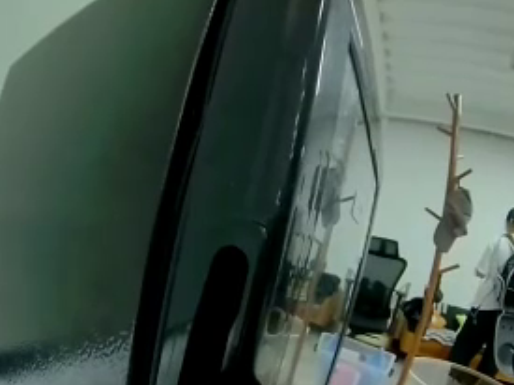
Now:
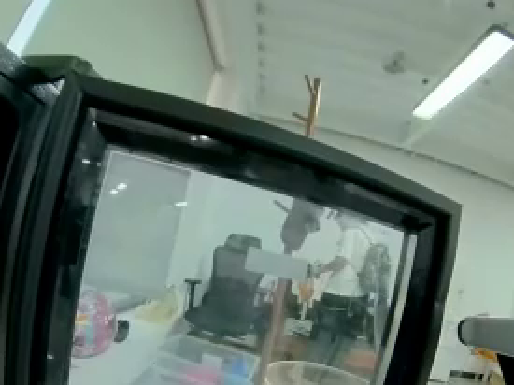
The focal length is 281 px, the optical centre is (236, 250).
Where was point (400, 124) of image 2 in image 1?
out of view
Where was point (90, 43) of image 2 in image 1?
hidden
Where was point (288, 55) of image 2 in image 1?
[414, 58]
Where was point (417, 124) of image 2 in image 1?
out of view
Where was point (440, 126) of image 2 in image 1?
out of view
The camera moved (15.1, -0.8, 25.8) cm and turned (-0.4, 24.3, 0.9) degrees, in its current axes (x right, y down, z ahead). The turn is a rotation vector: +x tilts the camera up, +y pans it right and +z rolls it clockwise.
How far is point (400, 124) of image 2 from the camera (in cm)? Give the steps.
In image 1: out of view, so can't triangulate
Depth by eye ≈ 298.3 cm
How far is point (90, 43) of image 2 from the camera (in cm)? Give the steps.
In image 1: hidden, so can't triangulate
Depth by eye ≈ 85.2 cm
